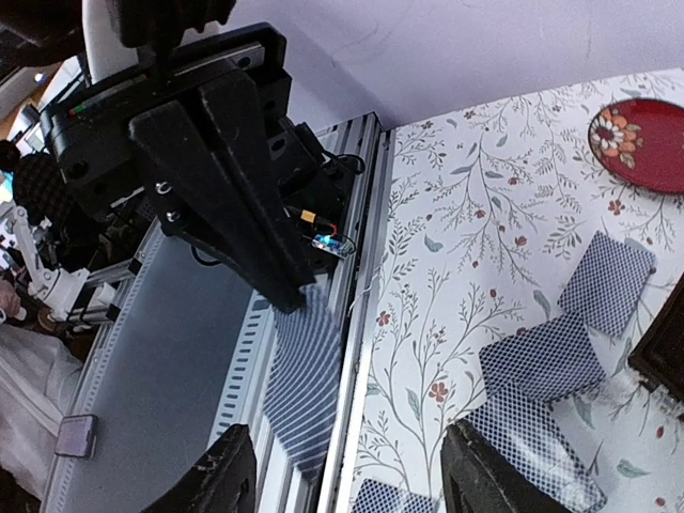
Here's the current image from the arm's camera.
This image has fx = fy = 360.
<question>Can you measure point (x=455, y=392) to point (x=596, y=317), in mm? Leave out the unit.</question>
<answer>128</answer>
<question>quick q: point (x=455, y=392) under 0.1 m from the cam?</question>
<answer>Nope</answer>
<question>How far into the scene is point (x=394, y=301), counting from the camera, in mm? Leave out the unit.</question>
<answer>346</answer>
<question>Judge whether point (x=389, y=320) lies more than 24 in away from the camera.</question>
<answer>Nope</answer>
